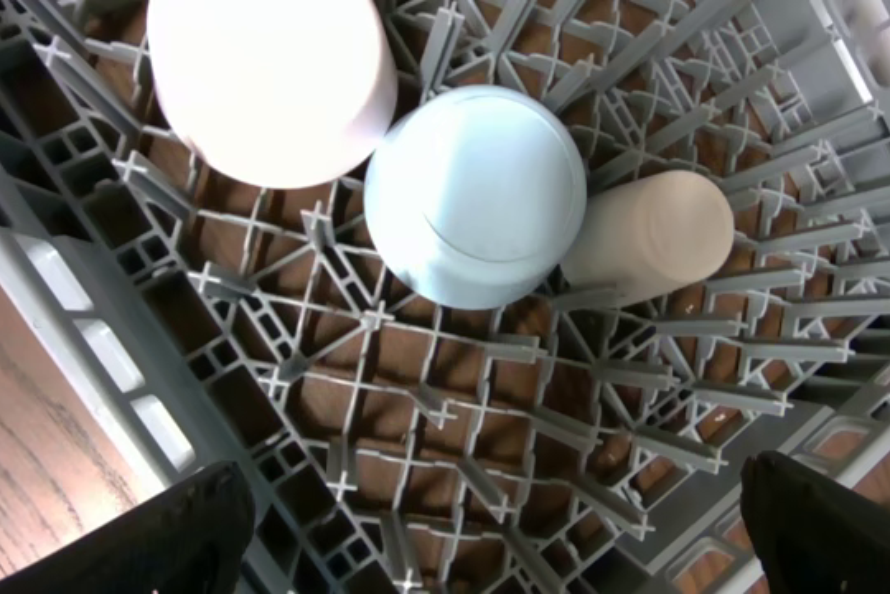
How far is it, along the gripper's heading, from the fingertips to the small white bowl at column 475, row 188, in metres? Round it. Number only.
Answer:
0.18
